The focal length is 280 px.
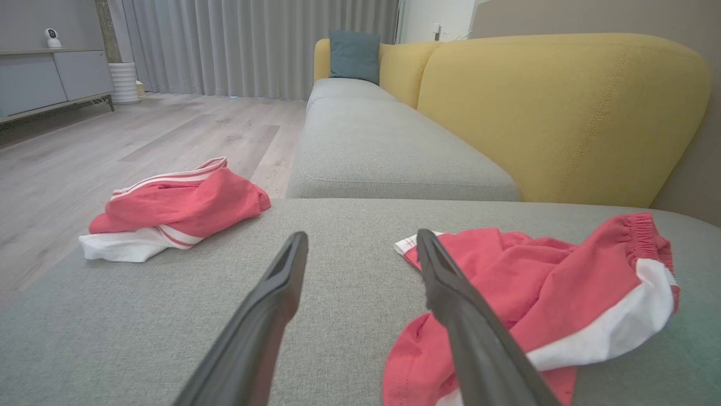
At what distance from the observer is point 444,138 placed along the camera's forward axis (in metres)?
0.867

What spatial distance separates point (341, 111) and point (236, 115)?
1843mm

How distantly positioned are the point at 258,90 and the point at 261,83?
0.091m

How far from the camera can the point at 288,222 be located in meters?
0.362

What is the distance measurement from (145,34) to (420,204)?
4.062 metres

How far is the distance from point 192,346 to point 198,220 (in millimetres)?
138

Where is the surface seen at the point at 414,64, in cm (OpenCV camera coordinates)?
(32.0, -88.6, 160.2)

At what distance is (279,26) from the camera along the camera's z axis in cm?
307.4

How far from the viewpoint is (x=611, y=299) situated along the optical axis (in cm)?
19.7

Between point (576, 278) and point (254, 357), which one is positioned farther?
point (576, 278)

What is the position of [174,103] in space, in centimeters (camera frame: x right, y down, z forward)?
(-192.1, -115.2, 278.6)

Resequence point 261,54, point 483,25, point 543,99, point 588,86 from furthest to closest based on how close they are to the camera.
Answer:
point 261,54
point 483,25
point 543,99
point 588,86

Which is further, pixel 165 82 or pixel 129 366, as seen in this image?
pixel 165 82

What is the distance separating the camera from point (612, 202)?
0.620 m

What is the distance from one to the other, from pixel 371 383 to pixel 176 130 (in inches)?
91.96

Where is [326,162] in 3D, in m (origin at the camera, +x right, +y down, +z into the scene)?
(-0.078, -0.123, 0.643)

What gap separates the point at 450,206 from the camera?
43.9 centimetres

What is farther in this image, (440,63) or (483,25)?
(483,25)

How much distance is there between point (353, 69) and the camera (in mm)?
2480

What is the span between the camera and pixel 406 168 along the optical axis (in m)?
0.638

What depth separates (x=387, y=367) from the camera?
0.185m

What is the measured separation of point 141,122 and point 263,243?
8.188 ft

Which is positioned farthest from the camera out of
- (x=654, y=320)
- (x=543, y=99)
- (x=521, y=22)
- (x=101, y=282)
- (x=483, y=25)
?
(x=483, y=25)
